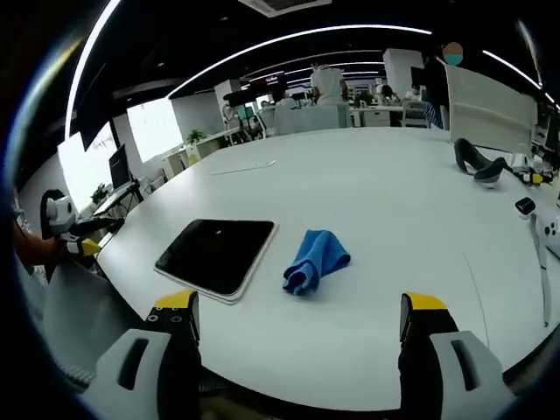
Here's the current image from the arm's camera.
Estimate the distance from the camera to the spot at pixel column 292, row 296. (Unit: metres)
0.198 meters
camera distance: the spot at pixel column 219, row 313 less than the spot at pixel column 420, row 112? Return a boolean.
True
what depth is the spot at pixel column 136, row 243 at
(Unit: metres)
0.376 meters
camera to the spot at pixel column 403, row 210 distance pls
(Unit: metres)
0.276 meters
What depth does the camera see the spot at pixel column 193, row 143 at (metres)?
3.503 meters
